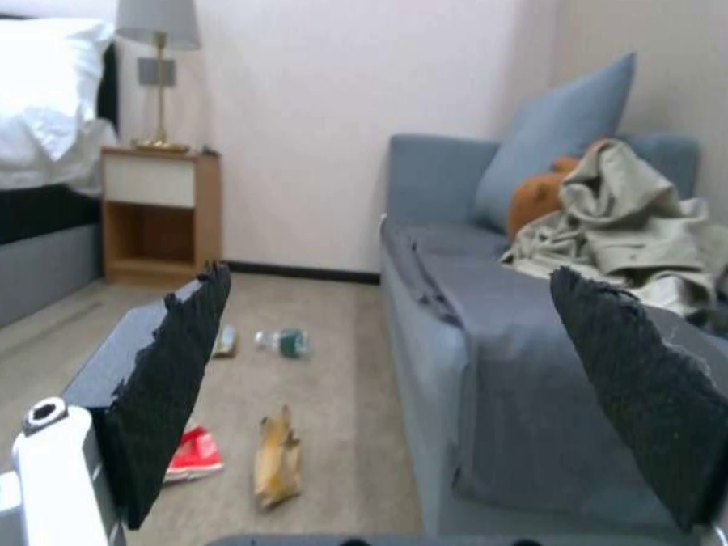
The range offset of pixel (192, 243) beyond pixel (163, 32) is 0.31 m.
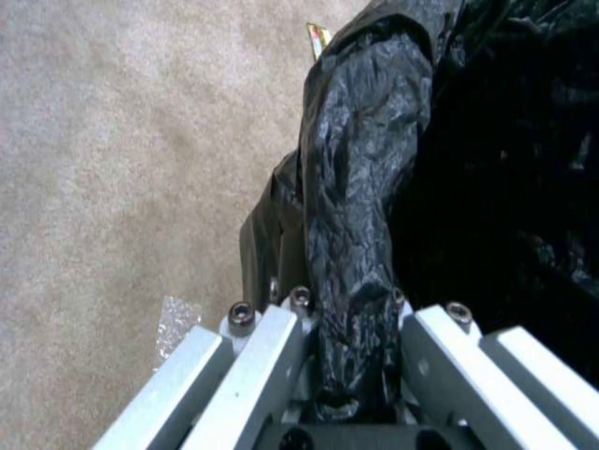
The range offset of pixel (301, 64) beyond pixel (25, 358) is 0.37 m.
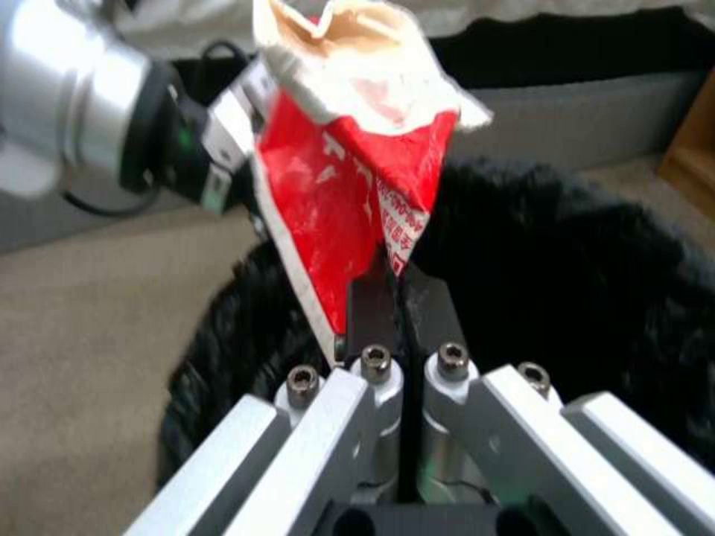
The range offset of pixel (552, 95) beyond pixel (68, 284) is 0.17 m.
